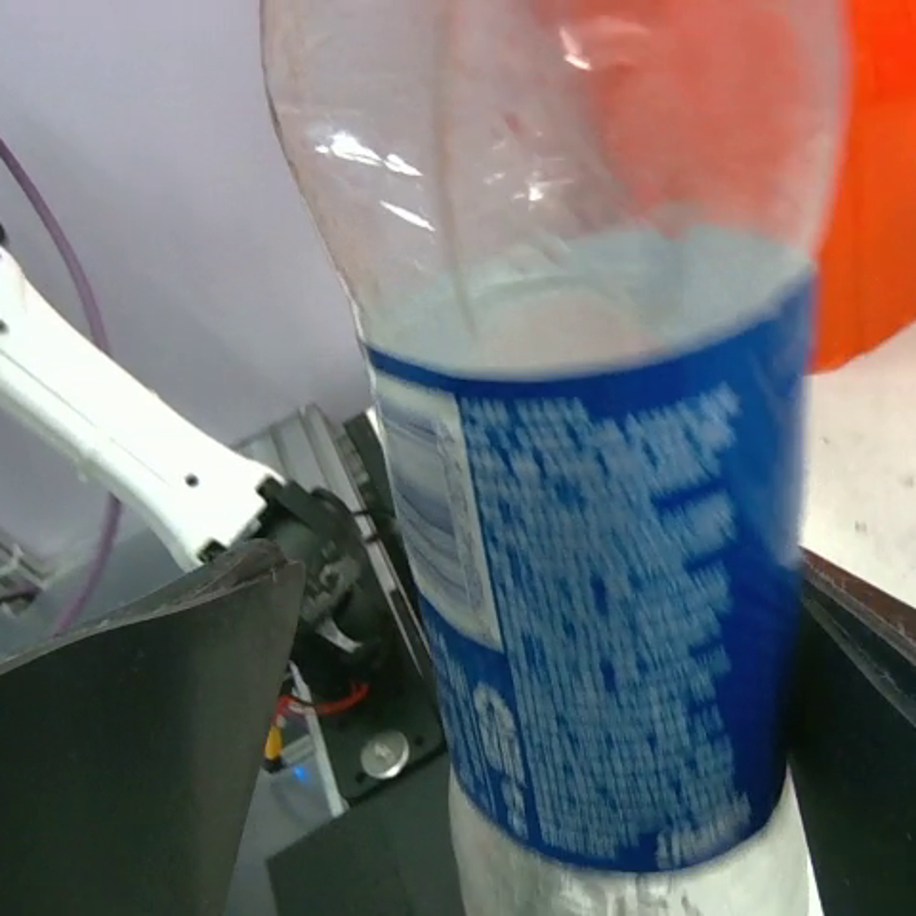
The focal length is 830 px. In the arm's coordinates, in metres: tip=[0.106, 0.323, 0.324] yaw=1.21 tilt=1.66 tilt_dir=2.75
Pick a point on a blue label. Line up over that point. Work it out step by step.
Blue label: at (596, 491)
Going straight down, the gripper lands: below the picture
Gap right in the picture ≈ 0.027 m
Gap up in the picture ≈ -0.037 m (measured in the arm's xy plane; from this camera angle, the point appears above the landing spot)
Picture right, in the arm's axes = (cos(yaw), sin(yaw)) = (cos(1.21), sin(1.21)) = (0.353, 0.936)
Picture up, in the arm's axes = (-sin(yaw), cos(yaw)) = (-0.936, 0.353)
Move = gap right · picture right + gap up · picture up = 0.027 · (0.353, 0.936) + (-0.037) · (-0.936, 0.353) = (0.044, 0.012) m
Target = tip + move = (0.106, 0.323) + (0.044, 0.012) = (0.150, 0.335) m
Length of the move = √(0.044² + 0.012²) = 0.046 m
Already lined up (within 0.02 m)? 0.046 ≥ 0.02, so no
